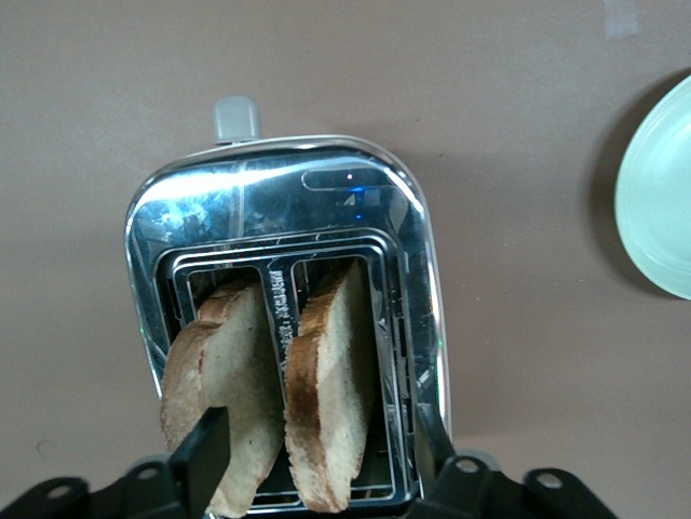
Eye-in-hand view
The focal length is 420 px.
Prompt: Should a rope on the mint-green plate near (659, 207) be pulled leftwards to centre it in the frame?
Response: yes

Prompt: Pulling the mint-green plate near (659, 207) to centre it in the picture: is the leading edge its left or right side?
Response: left

